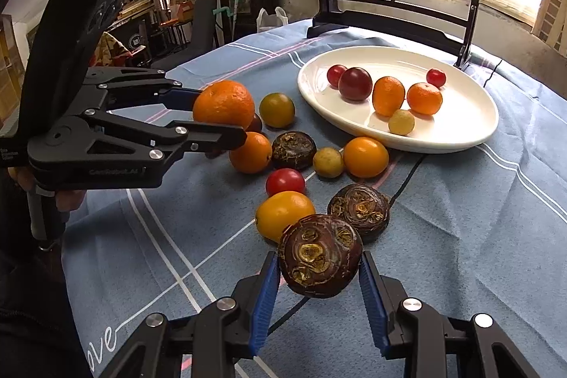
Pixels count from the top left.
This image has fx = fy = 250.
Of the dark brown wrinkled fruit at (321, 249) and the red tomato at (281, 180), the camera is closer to the dark brown wrinkled fruit.
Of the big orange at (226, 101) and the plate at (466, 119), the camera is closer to the big orange.
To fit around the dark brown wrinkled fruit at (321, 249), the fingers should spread 1.5 inches.
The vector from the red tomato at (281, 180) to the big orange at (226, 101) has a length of 2.8 inches.
